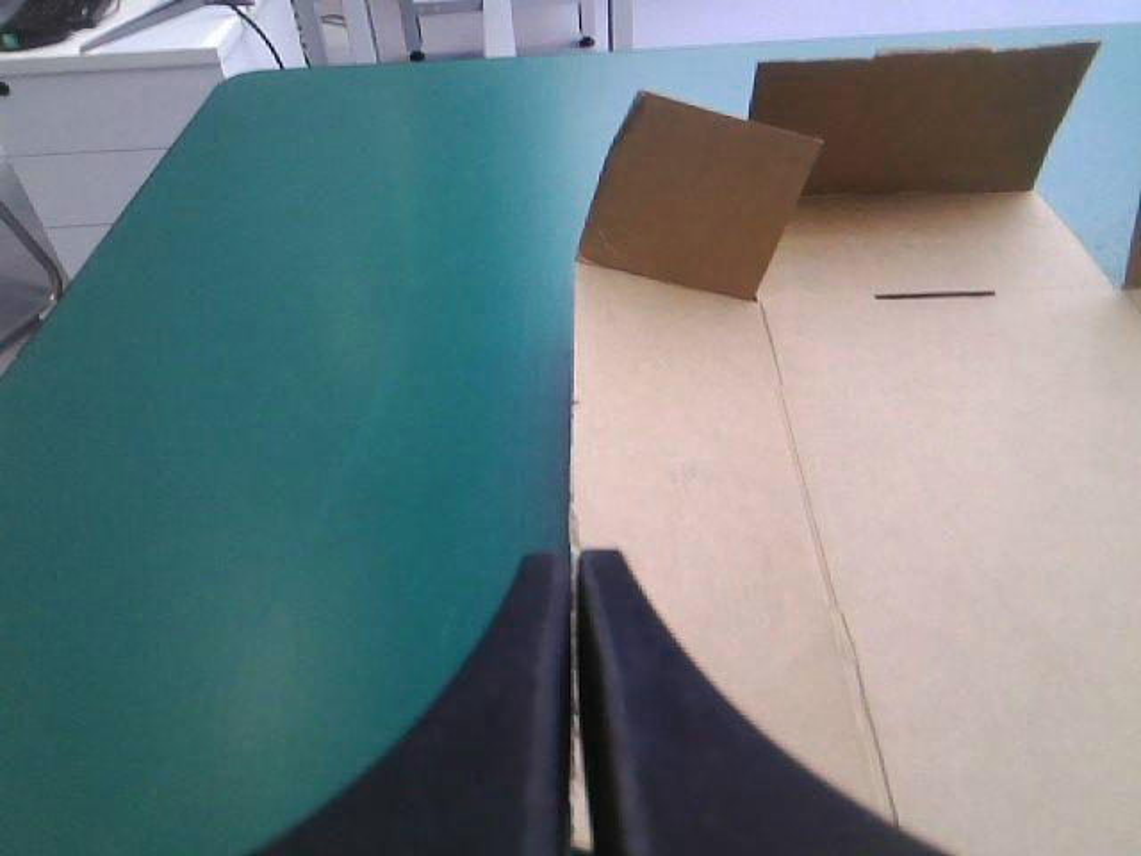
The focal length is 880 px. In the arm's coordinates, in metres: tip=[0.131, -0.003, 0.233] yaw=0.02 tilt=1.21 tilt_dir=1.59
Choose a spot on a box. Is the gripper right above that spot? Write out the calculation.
Box: pixel (861, 468)
Spot straight below the gripper: below the picture
Offset right in the picture ≈ 0.122 m
Offset up in the picture ≈ 0.182 m
Picture right, in the arm's axes = (cos(yaw), sin(yaw)) = (cos(0.02), sin(0.02)) = (1.000, 0.020)
Picture up, in the arm's axes = (-sin(yaw), cos(yaw)) = (-0.020, 1.000)
Move = offset right × picture right + offset up × picture up = 0.122 × (1.000, 0.020) + 0.182 × (-0.020, 1.000) = (0.118, 0.184) m
Target = tip + move = (0.131, -0.003) + (0.118, 0.184) = (0.249, 0.181) m
Length of the move = √(0.118² + 0.184²) = 0.219 m
Lined up (within 0.02 m)? 0.219 ≥ 0.02, so no
